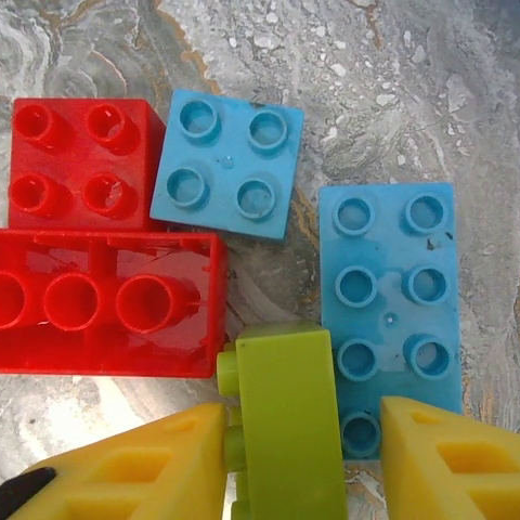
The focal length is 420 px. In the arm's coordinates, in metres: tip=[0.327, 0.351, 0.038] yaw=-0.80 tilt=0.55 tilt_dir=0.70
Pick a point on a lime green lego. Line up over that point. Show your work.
Lime green lego: pixel (283, 452)
Spot straight below the gripper: (303, 420)
Gap right in the picture ≈ -0.004 m
Gap up in the picture ≈ -0.002 m
Picture right, in the arm's axes = (cos(yaw), sin(yaw)) = (cos(-0.80), sin(-0.80)) = (0.697, -0.717)
Picture up, in the arm's axes = (-sin(yaw), cos(yaw)) = (0.717, 0.697)
Move = gap right × picture right + gap up × picture up = -0.004 × (0.697, -0.717) + (-0.002) × (0.717, 0.697) = (-0.004, 0.001) m
Target = tip + move = (0.327, 0.351) + (-0.004, 0.001) = (0.323, 0.352) m
Length of the move = √((-0.004)² + 0.001²) = 0.004 m
Lined up before the move (within 0.02 m)? 0.004 < 0.02, so yes
